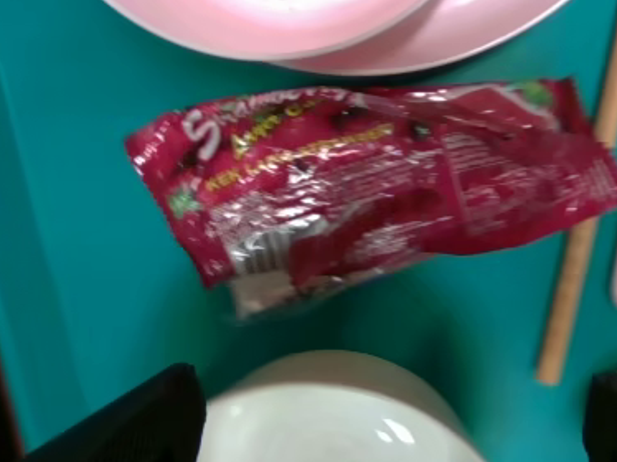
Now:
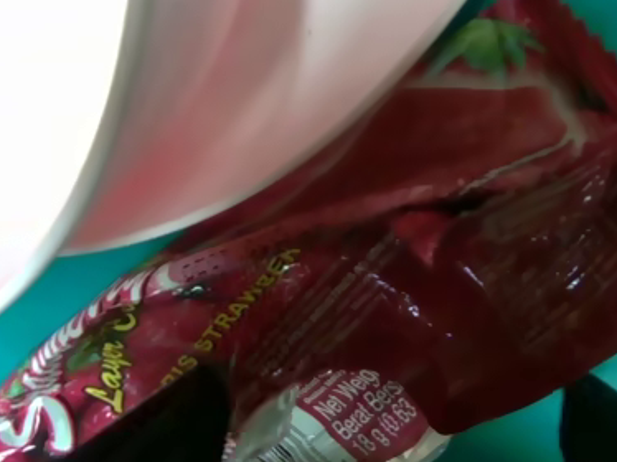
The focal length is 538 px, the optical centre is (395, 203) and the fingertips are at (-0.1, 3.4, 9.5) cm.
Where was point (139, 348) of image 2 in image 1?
[280, 130]
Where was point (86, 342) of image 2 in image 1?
[272, 108]
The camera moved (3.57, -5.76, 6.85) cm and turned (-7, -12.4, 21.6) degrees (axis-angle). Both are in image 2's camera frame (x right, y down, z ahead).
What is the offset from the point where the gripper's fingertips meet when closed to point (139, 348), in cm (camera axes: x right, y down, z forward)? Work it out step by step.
Same point in image 1: (280, 130)
Lens distortion: small
With the camera's turn undone = (280, 130) rotated by (7, 12.4, -21.6) degrees = (364, 92)
Disparity in y = 92 - 348 = -256 px
Pixels from centre = 92 - 203 = -111 px
Depth = (focal length × move down - pixels from centre × move ahead) / disparity = (538 × (-5.76) - (-111) × 6.85) / (-256) = (-3098.88 - (-760.35)) / (-256) = -2338.53 / (-256) = 9.1 cm
Right of the camera = (x - centre x) × depth / focal length = (139 - 395) × 9.1 / 538 = -4.3 cm
Down from the camera = (y - centre y) × depth / focal length = (348 - 203) × 9.1 / 538 = 2.5 cm
From the fingertips = (right, down, depth) - fingertips = (-4.3, 2.5, 9.1) - (-0.1, 3.4, 9.5) = (-4.2, -0.9, -0.4) cm
Between the fingers? maybe
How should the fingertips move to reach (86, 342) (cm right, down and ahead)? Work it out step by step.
Same point in image 1: (272, 108)
Lens distortion: small
With the camera's turn undone = (272, 108) rotated by (7, 12.4, -21.6) degrees = (348, 75)
Disparity in y = 75 - 342 = -267 px
Pixels from centre = 75 - 203 = -128 px
Depth = (focal length × move down - pixels from centre × move ahead) / disparity = (538 × (-5.76) - (-128) × 6.85) / (-267) = (-3098.88 - (-876.8)) / (-267) = -2222.08 / (-267) = 8.3 cm
Right of the camera = (x - centre x) × depth / focal length = (86 - 395) × 8.3 / 538 = -4.8 cm
Down from the camera = (y - centre y) × depth / focal length = (342 - 203) × 8.3 / 538 = 2.1 cm
From the fingertips = (right, down, depth) - fingertips = (-4.8, 2.1, 8.3) - (-0.1, 3.4, 9.5) = (-4.7, -1.3, -1.2) cm
Between the fingers? maybe
